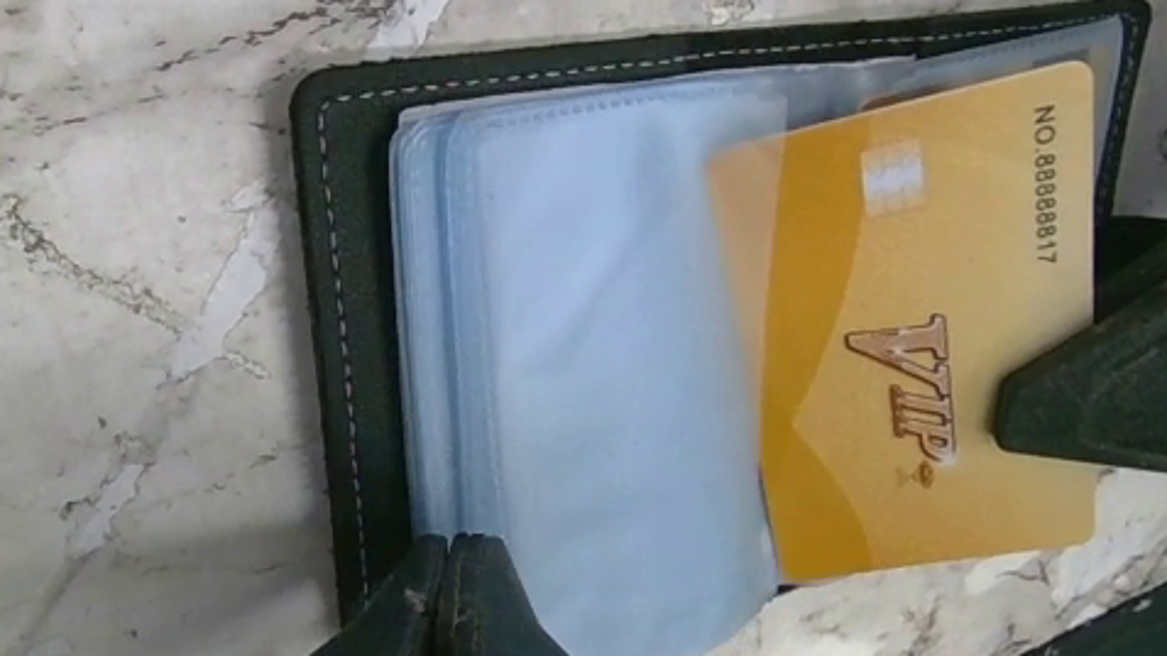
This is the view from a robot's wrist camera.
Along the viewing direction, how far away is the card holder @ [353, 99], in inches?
5.1 in

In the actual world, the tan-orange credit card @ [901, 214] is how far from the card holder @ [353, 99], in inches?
3.3 in

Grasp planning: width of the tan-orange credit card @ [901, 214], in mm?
52 mm

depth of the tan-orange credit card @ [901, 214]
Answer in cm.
15.8 cm

